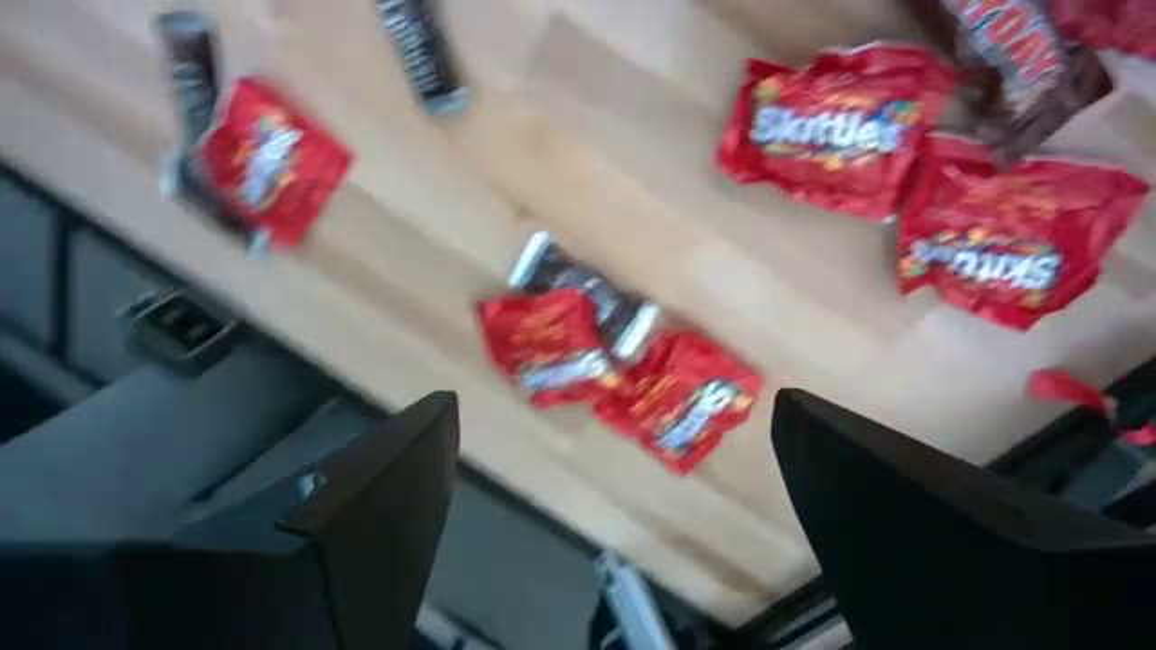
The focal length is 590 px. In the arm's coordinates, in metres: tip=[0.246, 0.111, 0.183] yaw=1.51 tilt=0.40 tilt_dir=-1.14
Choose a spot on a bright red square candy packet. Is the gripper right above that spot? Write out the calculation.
Bright red square candy packet: pixel (828, 125)
Where the gripper would land: (748, 164)
Offset right in the picture ≈ 0.029 m
Offset up in the picture ≈ 0.021 m
Picture right, in the arm's axes = (cos(yaw), sin(yaw)) = (cos(1.51), sin(1.51)) = (0.061, 0.998)
Picture up, in the arm's axes = (-sin(yaw), cos(yaw)) = (-0.998, 0.061)
Move = offset right × picture right + offset up × picture up = 0.029 × (0.061, 0.998) + 0.021 × (-0.998, 0.061) = (-0.019, 0.030) m
Target = tip + move = (0.246, 0.111) + (-0.019, 0.030) = (0.227, 0.141) m
Distance to move = √((-0.019)² + 0.030²) = 0.036 m
Lined up (within 0.02 m)? 0.036 ≥ 0.02, so no
